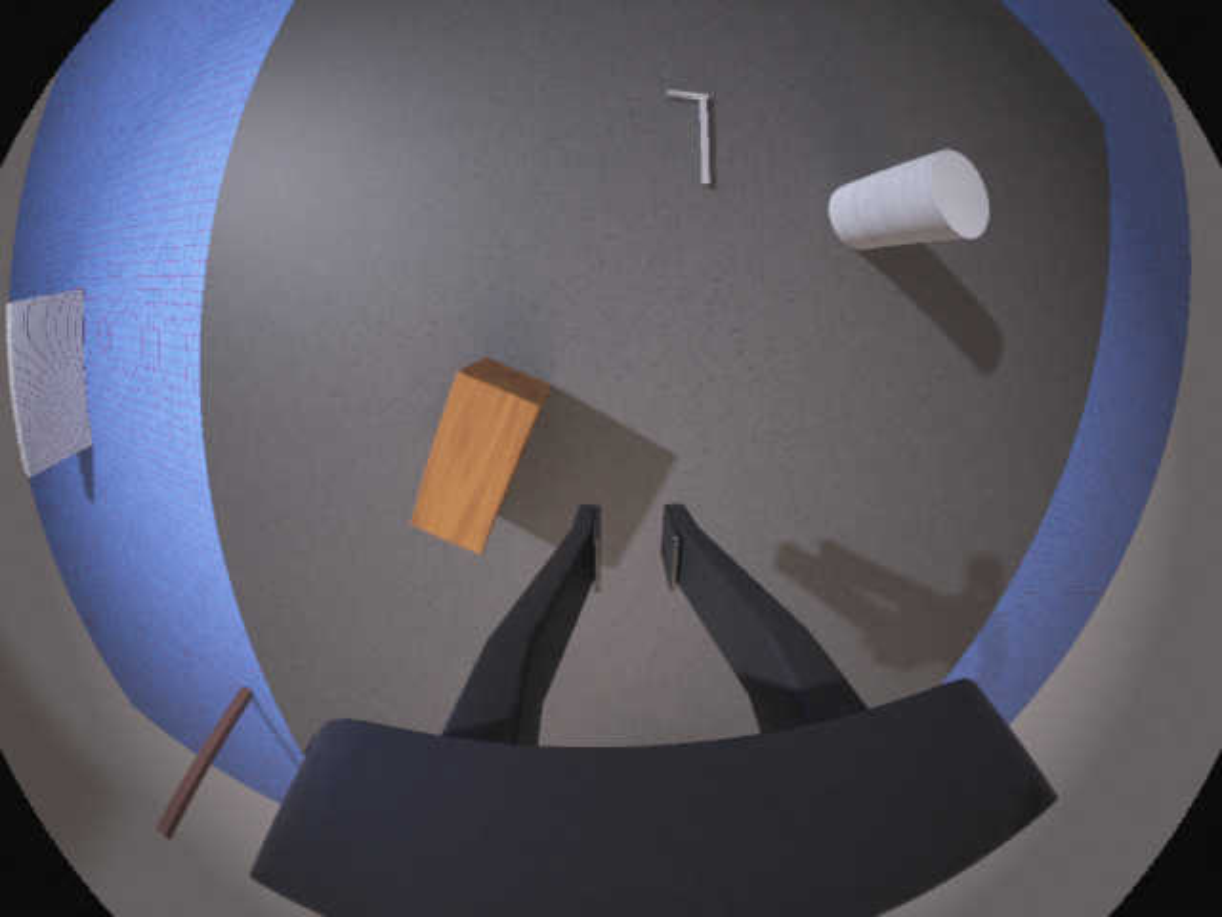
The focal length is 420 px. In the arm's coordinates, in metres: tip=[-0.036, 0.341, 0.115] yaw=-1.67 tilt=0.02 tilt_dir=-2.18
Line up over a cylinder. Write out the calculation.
Cylinder: at (913, 203)
Where the gripper would land: (617, 449)
Error right in the picture: about 0.121 m
Error up in the picture: about 0.134 m
Picture right, in the arm's axes = (cos(yaw), sin(yaw)) = (cos(-1.67), sin(-1.67)) = (-0.099, -0.995)
Picture up, in the arm's axes = (-sin(yaw), cos(yaw)) = (0.995, -0.099)
Move = error right * picture right + error up * picture up = 0.121 * (-0.099, -0.995) + 0.134 * (0.995, -0.099) = (0.121, -0.134) m
Target = tip + move = (-0.036, 0.341) + (0.121, -0.134) = (0.085, 0.207) m
Distance to move = sqrt(0.121^2 + (-0.134)^2) = 0.181 m
Lined up already (within 0.02 m)? 0.181 >= 0.02, so no
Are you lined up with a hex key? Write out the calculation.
Hex key: at (703, 130)
Where the gripper would land: (617, 449)
Error right in the picture: about 0.044 m
Error up in the picture: about 0.176 m
Picture right, in the arm's axes = (cos(yaw), sin(yaw)) = (cos(-1.67), sin(-1.67)) = (-0.099, -0.995)
Picture up, in the arm's axes = (-sin(yaw), cos(yaw)) = (0.995, -0.099)
Move = error right * picture right + error up * picture up = 0.044 * (-0.099, -0.995) + 0.176 * (0.995, -0.099) = (0.171, -0.061) m
Target = tip + move = (-0.036, 0.341) + (0.171, -0.061) = (0.135, 0.280) m
Distance to move = sqrt(0.171^2 + (-0.061)^2) = 0.182 m
Lined up (within 0.02 m)? 0.182 >= 0.02, so no
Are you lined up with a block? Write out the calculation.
Block: at (478, 451)
Where the gripper would land: (617, 449)
Error right in the picture: about -0.063 m
Error up in the picture: about 0.017 m
Picture right, in the arm's axes = (cos(yaw), sin(yaw)) = (cos(-1.67), sin(-1.67)) = (-0.099, -0.995)
Picture up, in the arm's axes = (-sin(yaw), cos(yaw)) = (0.995, -0.099)
Move = error right * picture right + error up * picture up = -0.063 * (-0.099, -0.995) + 0.017 * (0.995, -0.099) = (0.023, 0.061) m
Target = tip + move = (-0.036, 0.341) + (0.023, 0.061) = (-0.013, 0.402) m
Distance to move = sqrt(0.023^2 + 0.061^2) = 0.065 m
Lined up (within 0.02 m)? 0.065 >= 0.02, so no
